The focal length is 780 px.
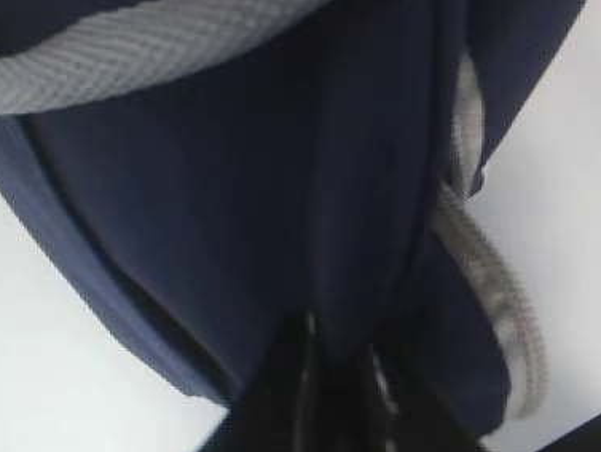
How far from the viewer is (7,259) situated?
1.004ft

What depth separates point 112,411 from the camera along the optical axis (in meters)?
0.316

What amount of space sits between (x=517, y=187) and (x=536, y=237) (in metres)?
0.022

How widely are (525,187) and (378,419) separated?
0.253 metres

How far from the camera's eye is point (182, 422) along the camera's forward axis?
31.9 centimetres

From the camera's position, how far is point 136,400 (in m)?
0.316

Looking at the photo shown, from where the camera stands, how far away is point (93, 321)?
312 mm

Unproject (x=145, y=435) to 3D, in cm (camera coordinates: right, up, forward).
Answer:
(-6.0, -8.1, 31.8)

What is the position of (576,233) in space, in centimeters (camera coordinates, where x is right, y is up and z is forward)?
(11.5, -0.3, 32.7)

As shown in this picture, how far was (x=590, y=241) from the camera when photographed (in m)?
0.328

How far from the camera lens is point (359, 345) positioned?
10.5 centimetres

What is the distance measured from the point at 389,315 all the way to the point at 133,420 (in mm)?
222

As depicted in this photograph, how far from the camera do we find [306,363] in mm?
101

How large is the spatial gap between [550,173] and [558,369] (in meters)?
0.082

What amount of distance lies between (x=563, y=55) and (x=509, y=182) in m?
0.058

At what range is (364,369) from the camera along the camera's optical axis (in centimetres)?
9.9

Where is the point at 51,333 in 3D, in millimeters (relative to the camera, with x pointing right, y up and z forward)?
(-96, -41, 311)
